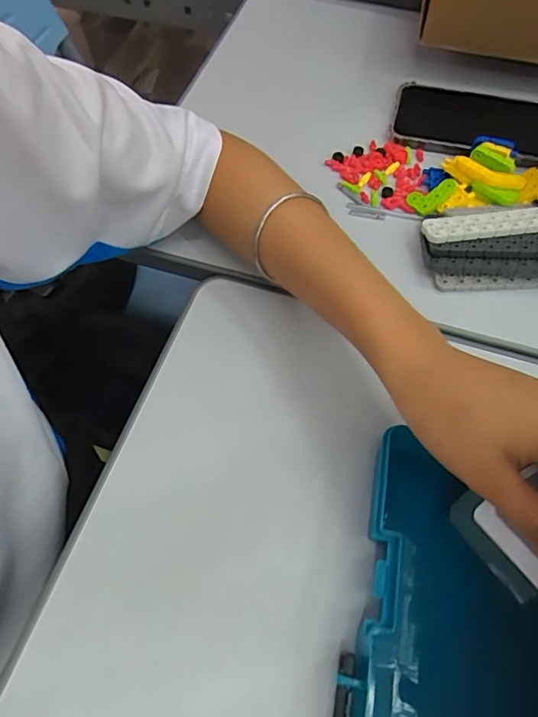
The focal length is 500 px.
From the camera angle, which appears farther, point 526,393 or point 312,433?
point 312,433

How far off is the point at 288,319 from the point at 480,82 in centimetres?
35.1

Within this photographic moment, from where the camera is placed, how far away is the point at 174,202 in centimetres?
35.5

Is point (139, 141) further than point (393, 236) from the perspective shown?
No

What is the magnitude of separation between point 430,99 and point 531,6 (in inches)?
4.25

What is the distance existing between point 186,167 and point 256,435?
0.187m

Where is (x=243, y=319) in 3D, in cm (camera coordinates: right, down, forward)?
(-1.9, -2.9, 37.1)

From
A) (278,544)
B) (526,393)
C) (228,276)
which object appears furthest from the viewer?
(228,276)

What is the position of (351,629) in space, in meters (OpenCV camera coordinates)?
(0.046, 0.150, 0.275)

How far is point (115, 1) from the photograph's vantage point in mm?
1137

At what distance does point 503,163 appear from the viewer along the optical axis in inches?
16.31

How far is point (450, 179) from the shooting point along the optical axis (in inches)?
16.24

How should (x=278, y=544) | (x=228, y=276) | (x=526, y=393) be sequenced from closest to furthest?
(x=526, y=393)
(x=278, y=544)
(x=228, y=276)

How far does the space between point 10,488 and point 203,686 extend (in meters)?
0.160

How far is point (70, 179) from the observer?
0.268m

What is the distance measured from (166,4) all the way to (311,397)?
1.148 meters

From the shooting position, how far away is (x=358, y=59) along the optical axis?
1.794 feet

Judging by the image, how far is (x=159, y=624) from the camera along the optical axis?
28.0 cm

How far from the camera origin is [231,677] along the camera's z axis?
26.7 centimetres

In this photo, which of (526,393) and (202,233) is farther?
(202,233)

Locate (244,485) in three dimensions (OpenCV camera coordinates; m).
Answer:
(-0.016, 0.081, 0.315)

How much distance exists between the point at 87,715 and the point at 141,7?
1.324 metres

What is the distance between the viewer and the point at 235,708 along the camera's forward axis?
0.853ft
